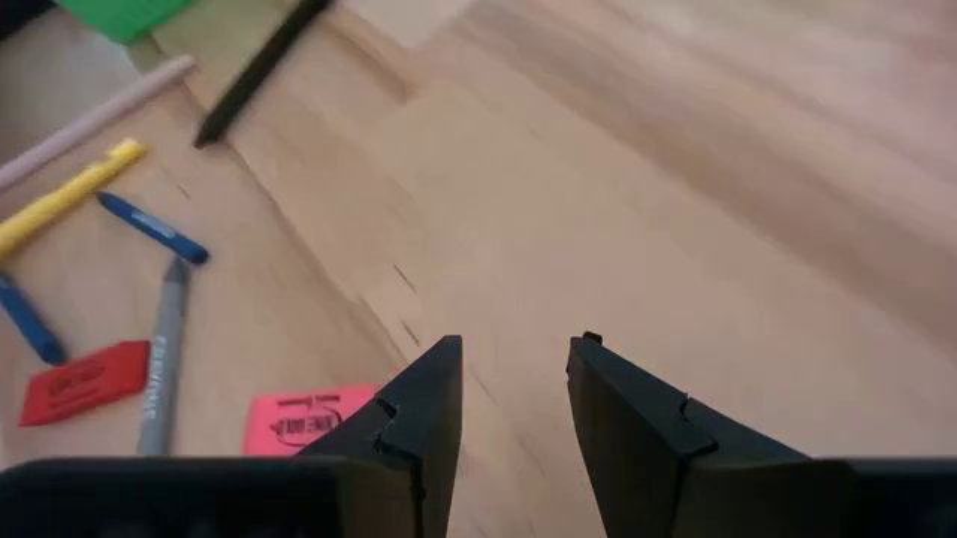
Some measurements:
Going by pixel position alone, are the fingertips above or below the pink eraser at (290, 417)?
above

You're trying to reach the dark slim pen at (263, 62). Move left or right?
left

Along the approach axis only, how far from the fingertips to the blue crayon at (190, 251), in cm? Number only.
9.5

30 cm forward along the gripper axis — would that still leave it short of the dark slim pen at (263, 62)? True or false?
false

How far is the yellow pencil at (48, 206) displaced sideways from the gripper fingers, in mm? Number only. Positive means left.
221

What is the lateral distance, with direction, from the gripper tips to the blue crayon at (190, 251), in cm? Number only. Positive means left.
12.9

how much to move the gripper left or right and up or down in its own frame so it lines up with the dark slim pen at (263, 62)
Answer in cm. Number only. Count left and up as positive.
[12.0, 6.9]

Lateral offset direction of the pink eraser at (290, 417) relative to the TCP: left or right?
left

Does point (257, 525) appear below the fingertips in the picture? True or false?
true

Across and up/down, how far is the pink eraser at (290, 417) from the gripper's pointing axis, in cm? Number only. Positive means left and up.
[6.9, -4.2]

